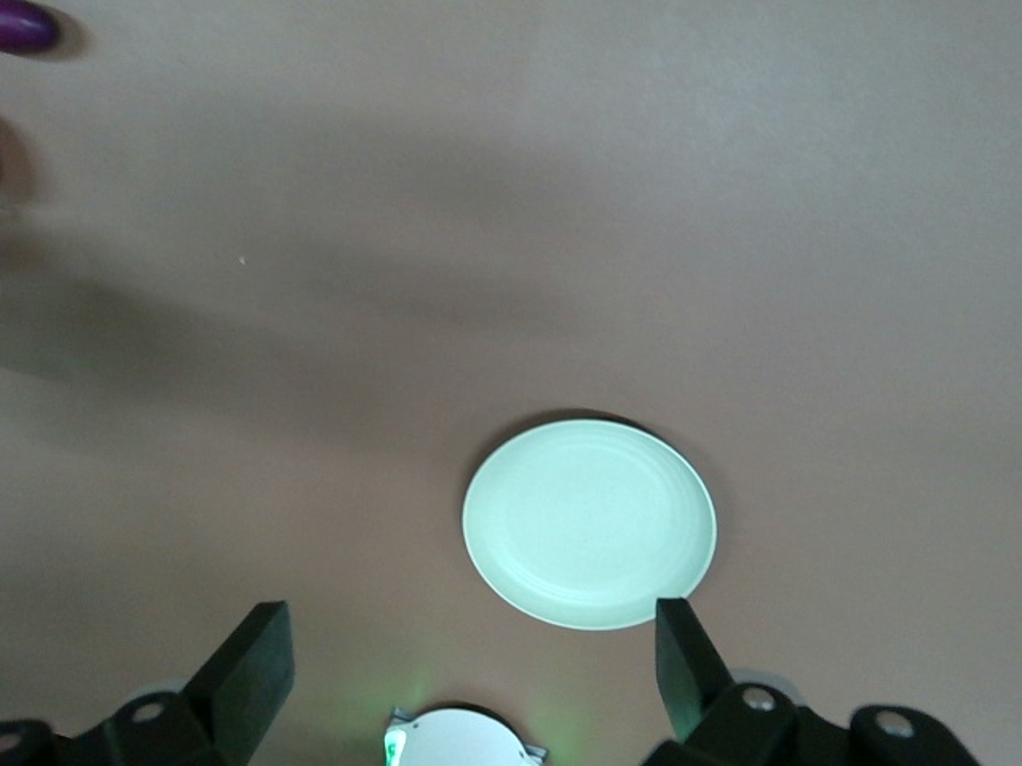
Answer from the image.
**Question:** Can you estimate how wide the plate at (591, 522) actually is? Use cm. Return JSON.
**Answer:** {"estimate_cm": 22.3}

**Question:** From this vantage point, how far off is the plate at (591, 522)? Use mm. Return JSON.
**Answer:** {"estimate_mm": 566}

